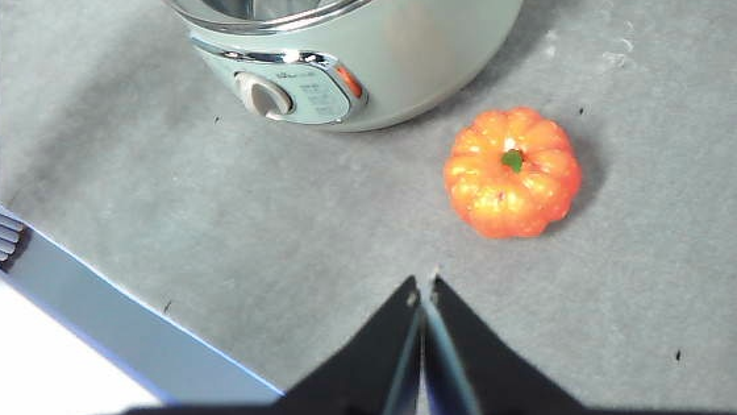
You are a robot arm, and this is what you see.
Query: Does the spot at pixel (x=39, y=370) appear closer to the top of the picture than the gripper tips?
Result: No.
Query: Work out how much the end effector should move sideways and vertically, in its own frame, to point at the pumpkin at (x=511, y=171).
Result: Go 5.2 centimeters to the right and 5.0 centimeters down.
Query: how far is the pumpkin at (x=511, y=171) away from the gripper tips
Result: I estimate 22.0 centimeters.
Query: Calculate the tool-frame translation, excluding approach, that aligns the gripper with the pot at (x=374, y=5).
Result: To center the pot at (x=374, y=5) on the tool axis, the gripper moves 2.6 centimeters to the left and 4.2 centimeters up.
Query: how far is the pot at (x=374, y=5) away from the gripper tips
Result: I estimate 22.8 centimeters.
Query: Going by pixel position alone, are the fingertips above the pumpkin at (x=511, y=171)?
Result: No.
